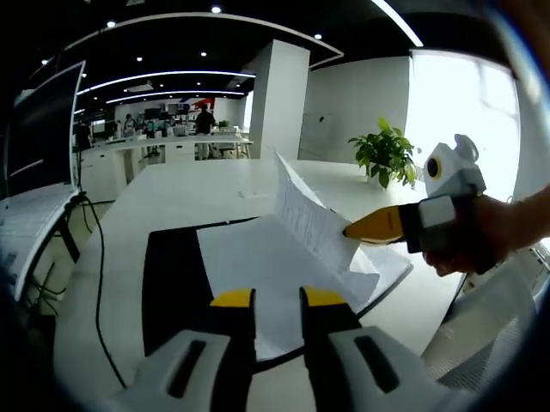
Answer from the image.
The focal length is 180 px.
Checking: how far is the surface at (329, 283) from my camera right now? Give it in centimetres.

Around 25.9 cm.

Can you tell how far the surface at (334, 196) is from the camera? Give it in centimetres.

Somewhere near 65.1 cm.

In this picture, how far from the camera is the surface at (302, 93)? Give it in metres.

It's 2.699 m away.

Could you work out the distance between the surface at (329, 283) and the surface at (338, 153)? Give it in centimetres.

I'd say 318.8 cm.

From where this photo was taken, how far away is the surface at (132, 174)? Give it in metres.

It's 2.408 m away.

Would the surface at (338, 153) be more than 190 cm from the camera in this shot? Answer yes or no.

Yes.

